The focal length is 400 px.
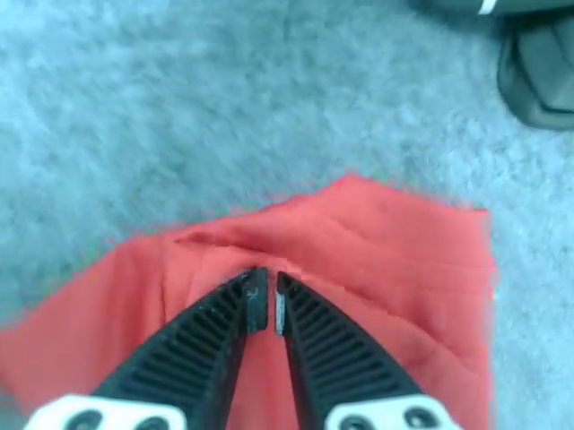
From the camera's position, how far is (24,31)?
0.116m

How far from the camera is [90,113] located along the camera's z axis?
12.4 cm

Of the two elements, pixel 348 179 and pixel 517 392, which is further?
pixel 517 392

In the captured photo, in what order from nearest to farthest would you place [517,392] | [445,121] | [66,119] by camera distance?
[66,119]
[445,121]
[517,392]

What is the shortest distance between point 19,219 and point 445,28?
0.153 meters

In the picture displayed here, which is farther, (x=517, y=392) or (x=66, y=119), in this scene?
(x=517, y=392)

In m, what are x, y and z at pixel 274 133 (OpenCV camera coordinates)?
(-0.007, -0.028, 0.136)

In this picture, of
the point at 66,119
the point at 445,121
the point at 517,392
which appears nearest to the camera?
the point at 66,119

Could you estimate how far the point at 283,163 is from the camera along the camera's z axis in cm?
13.8

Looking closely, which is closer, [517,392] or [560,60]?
[560,60]

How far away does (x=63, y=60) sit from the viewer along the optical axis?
12.0 centimetres

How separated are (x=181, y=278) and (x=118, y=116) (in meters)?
0.054

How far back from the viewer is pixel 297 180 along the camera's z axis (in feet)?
0.459

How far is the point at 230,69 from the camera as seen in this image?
0.129 metres

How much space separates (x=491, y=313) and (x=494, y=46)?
103 mm

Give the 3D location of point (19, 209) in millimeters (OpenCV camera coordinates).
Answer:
(-85, -2, 124)

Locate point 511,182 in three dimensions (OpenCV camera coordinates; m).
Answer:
(0.083, -0.013, 0.157)

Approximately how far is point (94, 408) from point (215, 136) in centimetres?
8.6

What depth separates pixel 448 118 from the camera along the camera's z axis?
5.78 inches

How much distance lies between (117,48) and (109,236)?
58 millimetres

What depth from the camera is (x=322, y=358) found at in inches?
3.65

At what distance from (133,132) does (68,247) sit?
4.2cm

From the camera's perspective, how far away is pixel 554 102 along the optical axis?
0.143 metres
